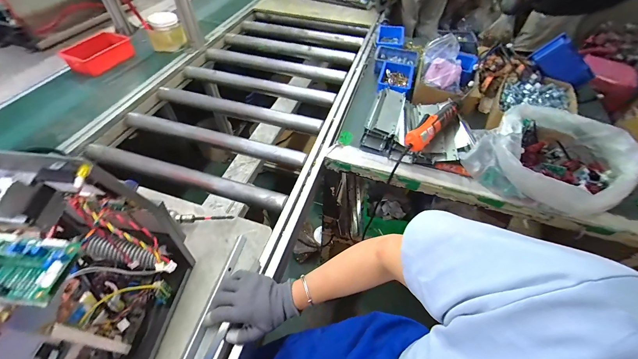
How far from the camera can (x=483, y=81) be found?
90.9 cm

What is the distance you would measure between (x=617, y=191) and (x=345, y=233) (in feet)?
2.230

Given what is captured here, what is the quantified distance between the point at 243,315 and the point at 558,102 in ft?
3.212

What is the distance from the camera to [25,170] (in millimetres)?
354

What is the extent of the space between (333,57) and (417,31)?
1230mm

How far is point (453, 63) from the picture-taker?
825 mm

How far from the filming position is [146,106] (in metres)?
0.913

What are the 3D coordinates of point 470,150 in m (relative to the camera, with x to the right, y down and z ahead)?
(0.375, -0.072, 0.669)

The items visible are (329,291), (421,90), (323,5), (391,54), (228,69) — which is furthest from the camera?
(323,5)

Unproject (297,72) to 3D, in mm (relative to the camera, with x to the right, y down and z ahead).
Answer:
(-89, -448, 1131)

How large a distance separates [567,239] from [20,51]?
73.81 inches

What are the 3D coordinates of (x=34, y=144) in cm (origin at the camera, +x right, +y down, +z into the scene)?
(-74.4, -9.1, 70.6)

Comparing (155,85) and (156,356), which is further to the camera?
(155,85)

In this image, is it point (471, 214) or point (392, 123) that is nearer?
point (392, 123)

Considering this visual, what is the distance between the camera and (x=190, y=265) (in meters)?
0.509

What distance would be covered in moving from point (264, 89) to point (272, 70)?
7.69 inches

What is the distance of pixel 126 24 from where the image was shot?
3.661 feet

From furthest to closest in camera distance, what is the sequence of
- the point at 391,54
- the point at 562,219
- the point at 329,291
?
the point at 391,54 → the point at 562,219 → the point at 329,291

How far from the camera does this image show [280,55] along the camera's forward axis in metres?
1.232

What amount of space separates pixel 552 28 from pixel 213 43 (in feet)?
4.862

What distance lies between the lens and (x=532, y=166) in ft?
2.169

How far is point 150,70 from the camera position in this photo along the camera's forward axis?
99.0cm

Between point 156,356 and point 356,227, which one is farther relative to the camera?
point 356,227
